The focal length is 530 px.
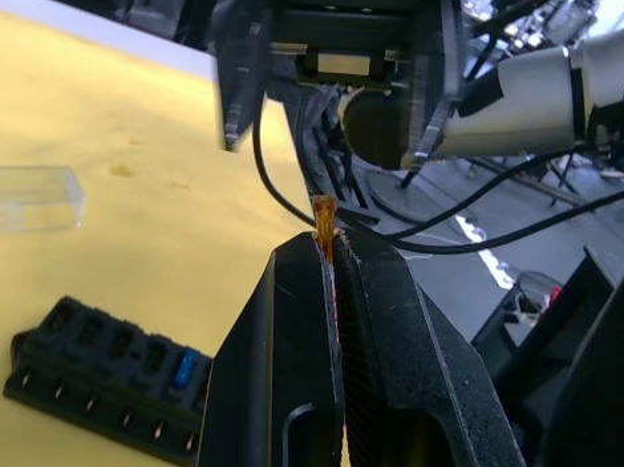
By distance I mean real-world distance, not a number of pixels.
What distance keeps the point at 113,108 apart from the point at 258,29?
316 millimetres

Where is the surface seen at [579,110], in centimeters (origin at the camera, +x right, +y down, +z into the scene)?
(16.2, -7.5, 32.3)

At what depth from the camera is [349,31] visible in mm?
191

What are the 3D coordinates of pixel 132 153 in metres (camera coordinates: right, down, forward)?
(-0.141, -0.063, 0.397)

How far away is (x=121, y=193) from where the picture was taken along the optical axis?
0.355 m

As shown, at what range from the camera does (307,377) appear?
6.2 centimetres

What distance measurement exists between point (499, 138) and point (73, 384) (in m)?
0.283

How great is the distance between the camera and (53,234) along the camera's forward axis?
0.976ft

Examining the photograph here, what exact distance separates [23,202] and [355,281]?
0.286 m

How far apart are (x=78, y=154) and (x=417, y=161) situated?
0.961 feet

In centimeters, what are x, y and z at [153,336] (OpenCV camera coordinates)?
(-7.4, 4.7, 24.0)

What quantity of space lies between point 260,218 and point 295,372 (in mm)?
345

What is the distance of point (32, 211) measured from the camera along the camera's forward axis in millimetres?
297

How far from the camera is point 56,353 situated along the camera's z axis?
213mm

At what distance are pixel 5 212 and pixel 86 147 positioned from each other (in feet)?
0.337

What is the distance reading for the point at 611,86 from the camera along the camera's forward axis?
30.8 cm

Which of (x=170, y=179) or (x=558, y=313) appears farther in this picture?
(x=558, y=313)

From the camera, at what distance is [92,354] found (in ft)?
0.725

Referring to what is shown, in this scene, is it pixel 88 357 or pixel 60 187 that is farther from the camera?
pixel 60 187

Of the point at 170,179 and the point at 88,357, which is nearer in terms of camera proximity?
the point at 88,357

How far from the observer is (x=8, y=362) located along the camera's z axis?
9.06 inches

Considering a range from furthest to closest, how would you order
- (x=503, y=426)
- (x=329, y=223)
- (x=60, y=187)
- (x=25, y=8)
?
(x=25, y=8) → (x=60, y=187) → (x=329, y=223) → (x=503, y=426)

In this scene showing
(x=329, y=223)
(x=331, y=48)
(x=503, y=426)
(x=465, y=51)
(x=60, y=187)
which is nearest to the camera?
(x=503, y=426)
